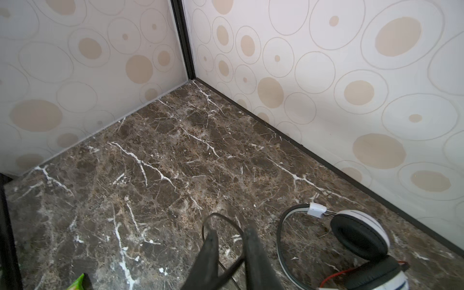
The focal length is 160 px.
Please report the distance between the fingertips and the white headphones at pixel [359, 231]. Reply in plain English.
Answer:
Distance from the claw tips to the white headphones at pixel [359, 231] is estimated at 362 mm.
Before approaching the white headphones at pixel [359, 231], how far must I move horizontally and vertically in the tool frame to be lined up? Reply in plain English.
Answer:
The sideways and vertical offset from the gripper's axis to the white headphones at pixel [359, 231] is 257 mm to the right and 205 mm down.
